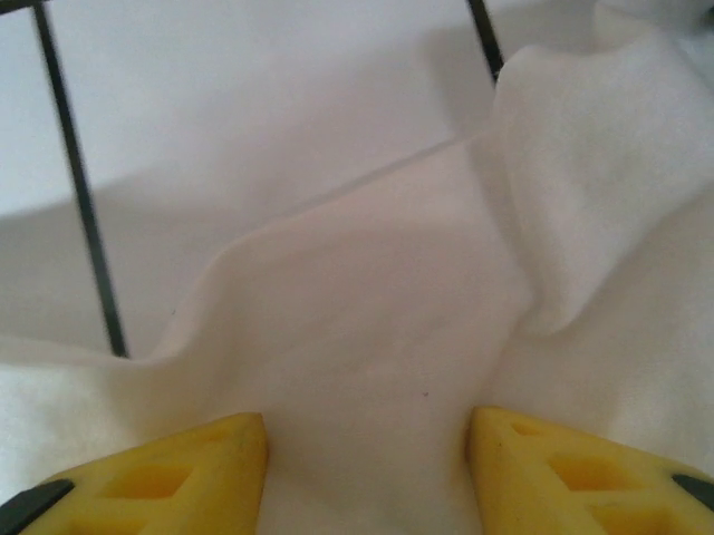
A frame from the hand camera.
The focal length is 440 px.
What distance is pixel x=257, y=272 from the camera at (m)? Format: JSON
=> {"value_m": 0.098}
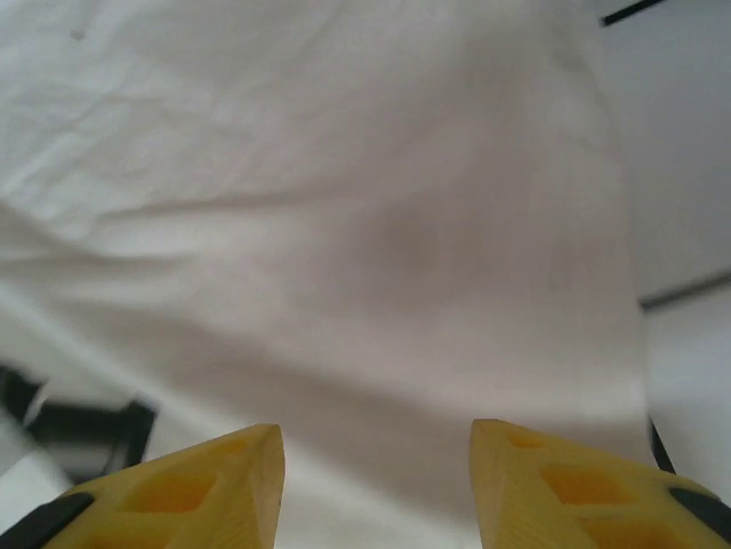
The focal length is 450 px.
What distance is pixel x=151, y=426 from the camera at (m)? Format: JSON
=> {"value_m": 0.189}
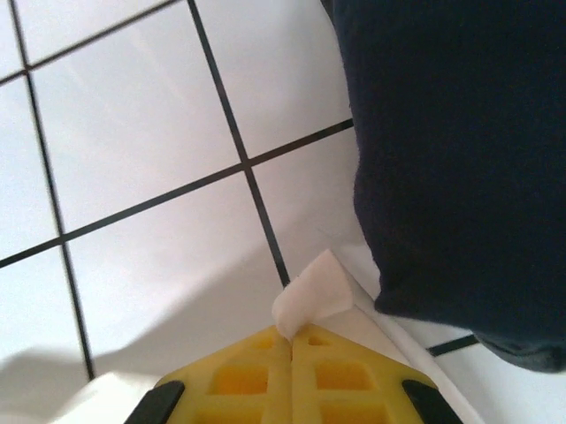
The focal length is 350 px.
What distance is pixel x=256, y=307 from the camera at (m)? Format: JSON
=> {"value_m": 0.150}
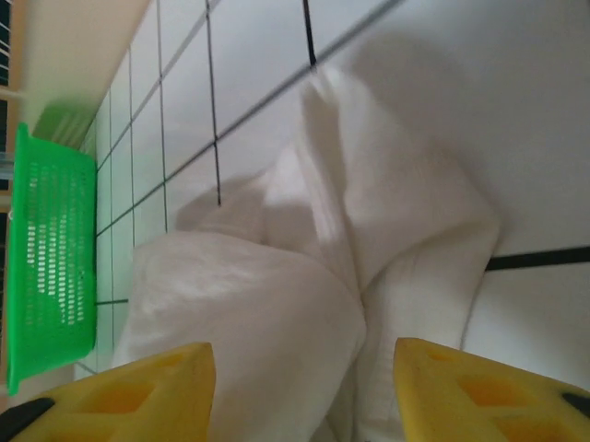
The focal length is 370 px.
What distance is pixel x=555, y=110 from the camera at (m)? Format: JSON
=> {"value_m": 0.094}
